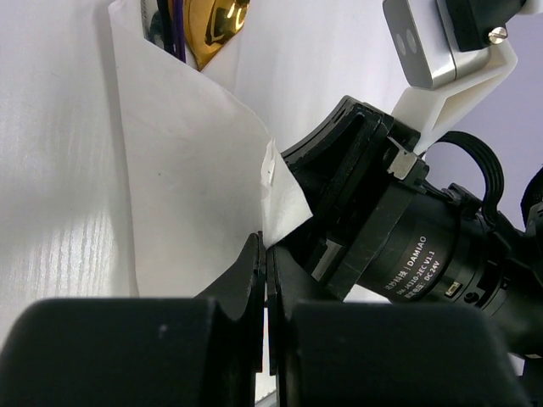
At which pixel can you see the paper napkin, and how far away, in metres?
[187, 178], 0.173 metres

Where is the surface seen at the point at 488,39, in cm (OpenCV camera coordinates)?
(7.5, -5.8, 11.5)

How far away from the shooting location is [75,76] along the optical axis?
0.460ft

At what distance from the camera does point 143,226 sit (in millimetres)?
173

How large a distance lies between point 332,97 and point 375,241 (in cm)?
21.1

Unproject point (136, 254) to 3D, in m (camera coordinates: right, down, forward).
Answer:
(-0.072, 0.026, 0.176)

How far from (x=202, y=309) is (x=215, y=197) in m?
0.135

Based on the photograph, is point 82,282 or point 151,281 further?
point 151,281

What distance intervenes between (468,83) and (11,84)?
0.170m

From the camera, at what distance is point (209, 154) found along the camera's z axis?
0.169m

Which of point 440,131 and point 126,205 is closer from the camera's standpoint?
point 440,131

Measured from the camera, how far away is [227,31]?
0.589ft

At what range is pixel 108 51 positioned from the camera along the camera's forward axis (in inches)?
5.85

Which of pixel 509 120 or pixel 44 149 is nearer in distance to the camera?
pixel 44 149

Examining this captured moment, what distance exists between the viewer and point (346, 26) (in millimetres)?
302

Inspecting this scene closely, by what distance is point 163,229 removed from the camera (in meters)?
0.174

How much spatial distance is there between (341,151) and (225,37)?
99 millimetres

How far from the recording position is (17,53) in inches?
4.88
